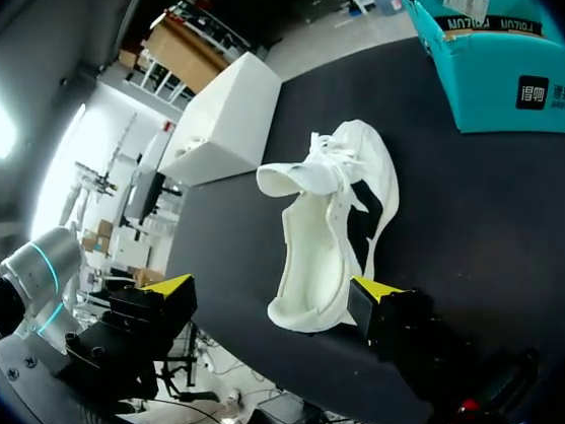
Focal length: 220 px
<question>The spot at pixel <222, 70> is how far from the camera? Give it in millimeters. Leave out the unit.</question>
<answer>2668</answer>
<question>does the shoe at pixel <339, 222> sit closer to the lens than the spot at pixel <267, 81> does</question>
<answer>yes</answer>
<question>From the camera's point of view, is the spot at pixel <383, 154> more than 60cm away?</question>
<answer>no</answer>
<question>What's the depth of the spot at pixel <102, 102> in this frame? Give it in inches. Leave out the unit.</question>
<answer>112.2</answer>
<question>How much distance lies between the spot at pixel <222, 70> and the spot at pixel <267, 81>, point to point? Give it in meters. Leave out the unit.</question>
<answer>2.950</answer>
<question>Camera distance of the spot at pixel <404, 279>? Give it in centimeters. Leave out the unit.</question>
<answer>22.2</answer>
